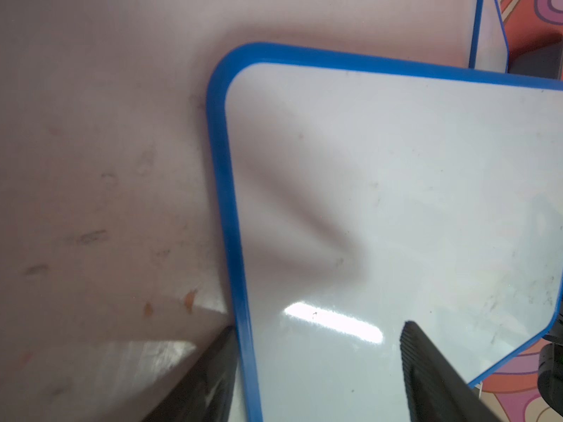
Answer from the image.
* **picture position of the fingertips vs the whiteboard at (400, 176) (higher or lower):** Lower
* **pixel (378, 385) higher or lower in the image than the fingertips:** Lower
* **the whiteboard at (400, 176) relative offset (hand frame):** Right by 4.0 centimeters, up by 5.1 centimeters, forward by 4.0 centimeters
